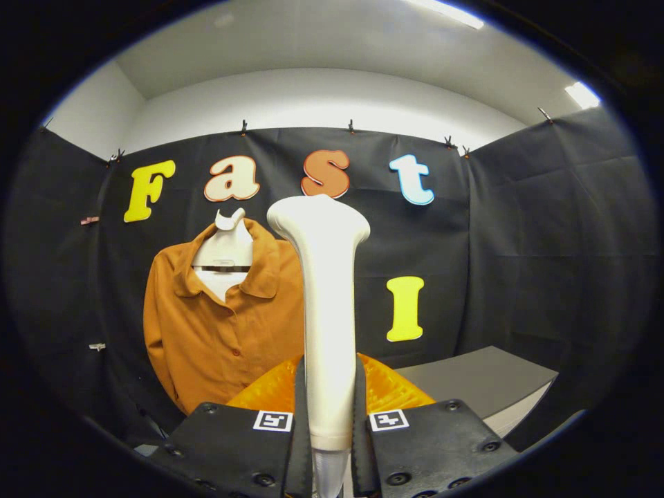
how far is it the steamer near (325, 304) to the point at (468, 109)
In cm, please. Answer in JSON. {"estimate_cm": 214.3}
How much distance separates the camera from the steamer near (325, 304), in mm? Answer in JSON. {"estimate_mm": 115}
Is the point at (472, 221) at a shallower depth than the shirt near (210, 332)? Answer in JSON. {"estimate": false}
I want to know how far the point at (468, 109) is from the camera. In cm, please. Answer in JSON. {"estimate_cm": 127.2}
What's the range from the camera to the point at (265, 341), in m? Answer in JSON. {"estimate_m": 0.378}
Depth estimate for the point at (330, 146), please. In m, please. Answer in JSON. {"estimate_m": 0.902}
